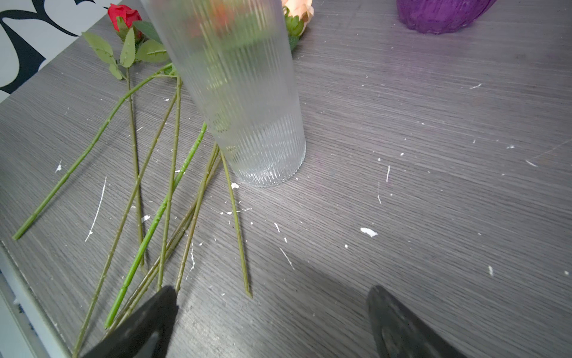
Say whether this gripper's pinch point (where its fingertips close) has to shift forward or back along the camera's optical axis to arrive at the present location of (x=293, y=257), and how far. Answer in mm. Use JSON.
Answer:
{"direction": "forward", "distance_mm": 81}

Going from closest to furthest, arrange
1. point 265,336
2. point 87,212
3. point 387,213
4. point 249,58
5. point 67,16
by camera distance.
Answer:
point 249,58, point 265,336, point 387,213, point 87,212, point 67,16

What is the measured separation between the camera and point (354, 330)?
14.5cm

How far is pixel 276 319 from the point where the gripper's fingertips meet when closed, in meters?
0.081

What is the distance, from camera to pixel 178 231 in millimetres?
206

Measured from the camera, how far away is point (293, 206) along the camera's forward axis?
0.195m

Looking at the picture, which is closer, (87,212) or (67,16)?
(87,212)

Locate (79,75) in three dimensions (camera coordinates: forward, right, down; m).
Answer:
(0.406, -0.393, -0.204)

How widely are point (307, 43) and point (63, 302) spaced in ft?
1.368

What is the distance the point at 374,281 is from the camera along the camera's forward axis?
0.155m

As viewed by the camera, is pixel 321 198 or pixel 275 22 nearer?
pixel 275 22

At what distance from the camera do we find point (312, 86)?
0.259m

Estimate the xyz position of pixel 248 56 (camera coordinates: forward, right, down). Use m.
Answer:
(0.115, -0.014, -0.067)

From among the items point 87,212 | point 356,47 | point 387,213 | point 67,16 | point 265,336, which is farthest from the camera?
point 67,16

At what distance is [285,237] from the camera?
18.4 cm

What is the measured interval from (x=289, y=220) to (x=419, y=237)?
0.353ft

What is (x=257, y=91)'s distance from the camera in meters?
0.130

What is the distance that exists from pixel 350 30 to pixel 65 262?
1.491 feet

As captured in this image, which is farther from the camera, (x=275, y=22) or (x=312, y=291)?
(x=312, y=291)

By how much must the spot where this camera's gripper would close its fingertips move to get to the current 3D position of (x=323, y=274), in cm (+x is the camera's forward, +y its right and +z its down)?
(7.0, 4.2, 2.1)

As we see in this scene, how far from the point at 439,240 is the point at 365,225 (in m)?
0.055

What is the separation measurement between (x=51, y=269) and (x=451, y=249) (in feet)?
1.287

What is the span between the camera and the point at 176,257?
0.197 meters

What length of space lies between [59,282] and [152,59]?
314 mm

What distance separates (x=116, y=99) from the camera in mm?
340

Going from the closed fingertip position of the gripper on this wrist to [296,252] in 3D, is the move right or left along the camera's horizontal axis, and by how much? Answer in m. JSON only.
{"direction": "right", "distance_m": 0.021}

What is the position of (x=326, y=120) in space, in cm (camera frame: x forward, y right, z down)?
(23.1, 6.1, -6.7)
